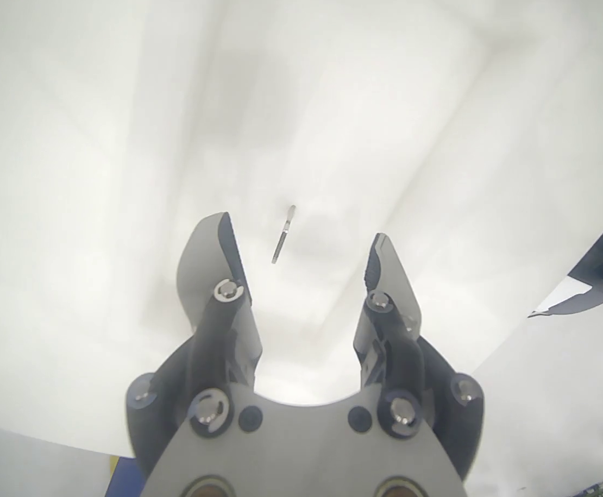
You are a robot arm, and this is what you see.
Could you check which is nearer to the camera, pixel 381,105 or the thin key at 282,234? Tell me briefly.
Pixel 381,105 is closer to the camera.

How far does pixel 167,403 lie from the point of view of this shot? Tell me briefly.
Maybe 6.8 centimetres.

Estimate the distance that separates pixel 87,284 and pixel 336,92. Tell me briefly.
22.0 centimetres

